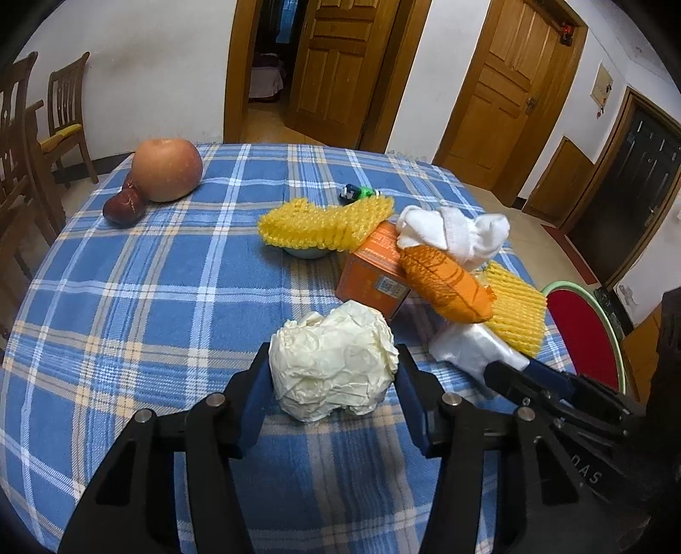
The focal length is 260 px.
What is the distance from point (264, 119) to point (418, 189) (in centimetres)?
239.4

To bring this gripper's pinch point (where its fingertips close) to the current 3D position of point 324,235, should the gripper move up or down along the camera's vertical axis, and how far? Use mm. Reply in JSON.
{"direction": "up", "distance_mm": 62}

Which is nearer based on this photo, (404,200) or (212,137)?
(404,200)

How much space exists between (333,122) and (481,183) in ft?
4.525

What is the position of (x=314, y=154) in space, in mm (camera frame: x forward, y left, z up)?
(333, 32, 177)

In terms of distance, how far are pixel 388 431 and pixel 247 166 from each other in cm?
30.5

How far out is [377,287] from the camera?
0.159 metres

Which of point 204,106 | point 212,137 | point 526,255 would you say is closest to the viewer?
point 204,106

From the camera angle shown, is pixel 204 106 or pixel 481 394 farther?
pixel 204 106

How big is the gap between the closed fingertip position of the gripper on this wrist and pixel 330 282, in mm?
71

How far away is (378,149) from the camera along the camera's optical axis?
1466mm

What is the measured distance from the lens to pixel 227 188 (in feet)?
0.810

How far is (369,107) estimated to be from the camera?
1.421 meters

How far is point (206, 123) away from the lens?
45.68 inches

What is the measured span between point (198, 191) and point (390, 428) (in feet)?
0.895

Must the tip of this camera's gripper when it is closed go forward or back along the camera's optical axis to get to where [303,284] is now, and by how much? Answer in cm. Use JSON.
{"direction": "forward", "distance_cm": 5.5}

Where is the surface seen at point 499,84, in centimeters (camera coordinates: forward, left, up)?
(123.3, -119.6, 145.7)

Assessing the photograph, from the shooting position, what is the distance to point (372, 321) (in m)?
0.110

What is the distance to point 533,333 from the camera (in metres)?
0.175

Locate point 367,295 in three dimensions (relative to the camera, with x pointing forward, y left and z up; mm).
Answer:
(167, -19, -8)

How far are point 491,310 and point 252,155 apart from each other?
0.324m

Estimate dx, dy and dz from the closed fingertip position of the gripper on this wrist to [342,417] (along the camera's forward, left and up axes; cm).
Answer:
(0.1, -0.3, -4.0)

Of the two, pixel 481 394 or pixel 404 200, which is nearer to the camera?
pixel 481 394

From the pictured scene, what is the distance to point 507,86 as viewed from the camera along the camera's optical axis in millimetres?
1236

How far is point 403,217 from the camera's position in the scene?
0.509 feet

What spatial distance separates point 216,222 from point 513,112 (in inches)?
92.07

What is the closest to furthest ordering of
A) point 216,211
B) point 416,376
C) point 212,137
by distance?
point 416,376 < point 216,211 < point 212,137
